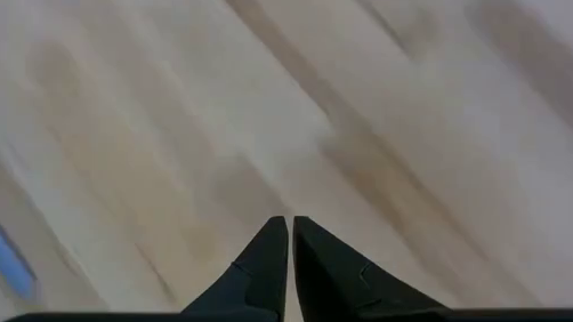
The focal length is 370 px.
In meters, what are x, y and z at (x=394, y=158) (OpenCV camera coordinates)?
(0.049, -0.001, 0.172)

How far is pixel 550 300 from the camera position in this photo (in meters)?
0.160

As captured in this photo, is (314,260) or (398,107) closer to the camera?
(314,260)

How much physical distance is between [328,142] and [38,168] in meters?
0.189

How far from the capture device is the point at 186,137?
0.655 ft

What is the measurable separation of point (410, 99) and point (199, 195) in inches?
4.58

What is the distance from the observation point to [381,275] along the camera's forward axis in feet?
0.235

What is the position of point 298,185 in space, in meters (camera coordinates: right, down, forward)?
(0.006, 0.012, 0.185)

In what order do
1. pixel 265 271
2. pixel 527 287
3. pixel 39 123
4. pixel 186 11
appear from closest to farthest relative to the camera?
pixel 265 271, pixel 527 287, pixel 186 11, pixel 39 123

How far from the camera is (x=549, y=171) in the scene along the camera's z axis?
6.19 inches

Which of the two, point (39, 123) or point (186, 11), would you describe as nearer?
point (186, 11)

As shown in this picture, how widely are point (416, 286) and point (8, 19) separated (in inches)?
11.33

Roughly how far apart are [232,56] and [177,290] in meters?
0.134

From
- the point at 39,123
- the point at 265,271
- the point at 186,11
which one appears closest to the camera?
the point at 265,271

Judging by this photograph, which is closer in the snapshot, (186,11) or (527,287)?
(527,287)

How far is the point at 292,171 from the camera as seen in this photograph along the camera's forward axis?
18.6cm

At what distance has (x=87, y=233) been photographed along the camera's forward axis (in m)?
0.222

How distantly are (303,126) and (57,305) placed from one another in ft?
0.666

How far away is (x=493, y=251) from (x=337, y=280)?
0.125m

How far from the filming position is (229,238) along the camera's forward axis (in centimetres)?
19.7

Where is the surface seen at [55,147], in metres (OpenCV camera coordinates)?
(-0.147, -0.008, 0.225)

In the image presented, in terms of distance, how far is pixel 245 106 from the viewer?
0.190 metres

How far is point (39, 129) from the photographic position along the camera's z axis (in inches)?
8.94
